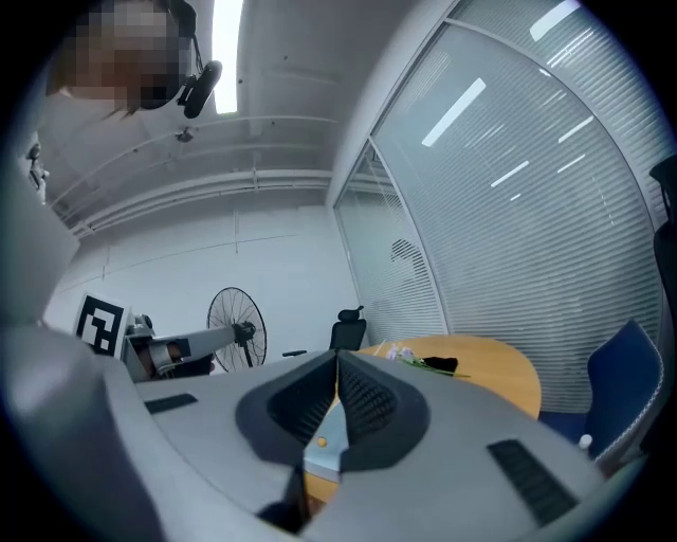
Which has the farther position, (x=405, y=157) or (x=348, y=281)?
(x=348, y=281)

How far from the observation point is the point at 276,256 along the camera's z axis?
195.2 cm

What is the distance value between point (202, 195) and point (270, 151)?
1.243m

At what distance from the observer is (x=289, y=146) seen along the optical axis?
1.888 m

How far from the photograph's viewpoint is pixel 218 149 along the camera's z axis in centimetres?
153.0

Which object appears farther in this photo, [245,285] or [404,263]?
[245,285]

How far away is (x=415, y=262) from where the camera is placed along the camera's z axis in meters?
1.032

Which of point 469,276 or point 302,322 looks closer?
point 469,276

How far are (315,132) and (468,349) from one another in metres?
3.149

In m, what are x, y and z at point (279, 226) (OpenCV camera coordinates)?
(-0.855, -0.625, 2.098)

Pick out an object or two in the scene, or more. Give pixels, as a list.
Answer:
- folder (326, 439)

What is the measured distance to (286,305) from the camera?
180.3 cm

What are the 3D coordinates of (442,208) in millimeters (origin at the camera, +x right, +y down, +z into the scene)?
(572, -352, 770)

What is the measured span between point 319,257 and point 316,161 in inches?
66.64

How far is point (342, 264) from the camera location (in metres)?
2.119

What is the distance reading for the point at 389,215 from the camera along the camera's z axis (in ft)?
3.906

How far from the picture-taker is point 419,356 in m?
0.686

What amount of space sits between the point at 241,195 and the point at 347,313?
2298 millimetres
